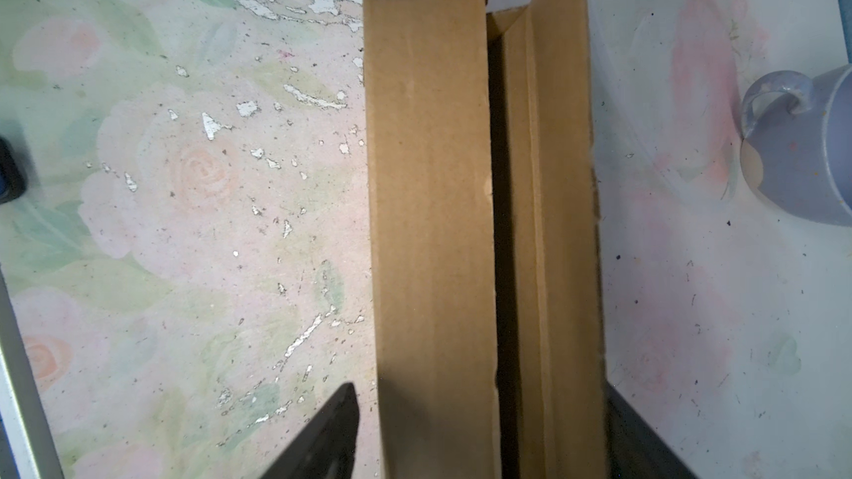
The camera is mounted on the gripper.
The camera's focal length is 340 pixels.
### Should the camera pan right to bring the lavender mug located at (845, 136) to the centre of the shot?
yes

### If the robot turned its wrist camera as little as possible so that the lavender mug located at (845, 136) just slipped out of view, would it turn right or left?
left

